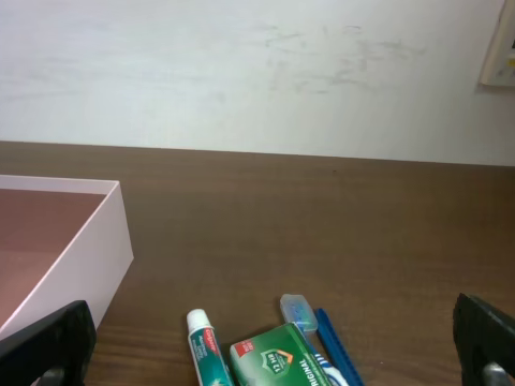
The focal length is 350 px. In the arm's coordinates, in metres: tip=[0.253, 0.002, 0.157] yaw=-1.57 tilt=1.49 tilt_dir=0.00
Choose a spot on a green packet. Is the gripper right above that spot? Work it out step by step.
Green packet: pixel (271, 357)
Going straight down, the gripper lands: below the picture
Offset right in the picture ≈ 0.013 m
Offset up in the picture ≈ 0.089 m
Picture right, in the arm's axes = (cos(yaw), sin(yaw)) = (cos(-1.57), sin(-1.57)) = (0.001, -1.000)
Picture up, in the arm's axes = (-sin(yaw), cos(yaw)) = (1.000, 0.001)
Move = offset right × picture right + offset up × picture up = 0.013 × (0.001, -1.000) + 0.089 × (1.000, 0.001) = (0.089, -0.013) m
New position = tip + move = (0.253, 0.002) + (0.089, -0.013) = (0.342, -0.011) m
Length of the move = √(0.089² + (-0.013)²) = 0.090 m
Lined up (within 0.02 m)? 0.090 ≥ 0.02, so no
